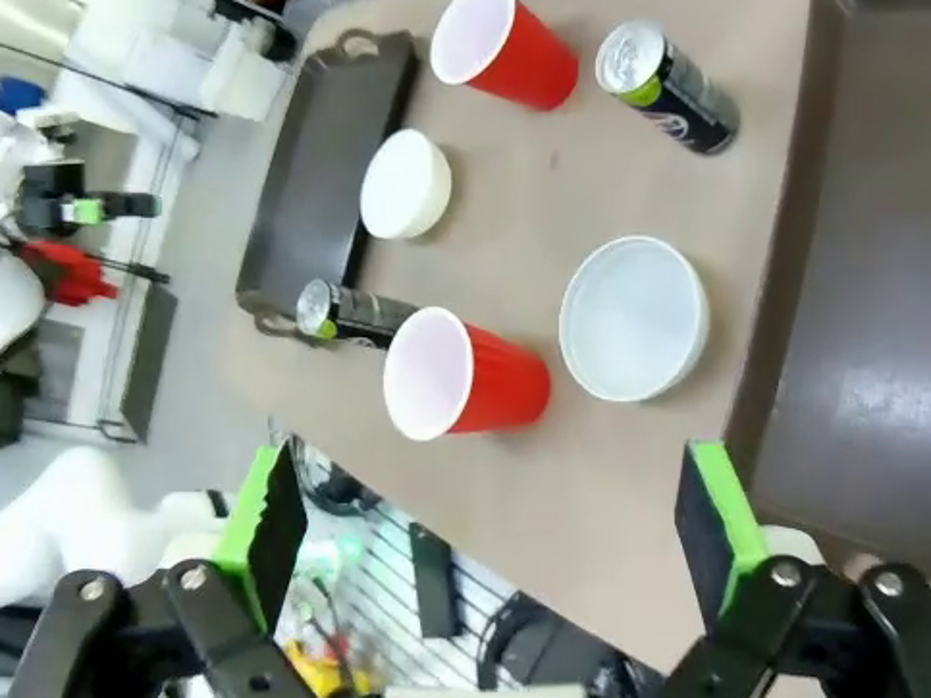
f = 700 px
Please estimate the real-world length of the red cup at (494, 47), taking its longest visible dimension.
0.126 metres.
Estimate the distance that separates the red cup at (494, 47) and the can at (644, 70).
0.170 metres.
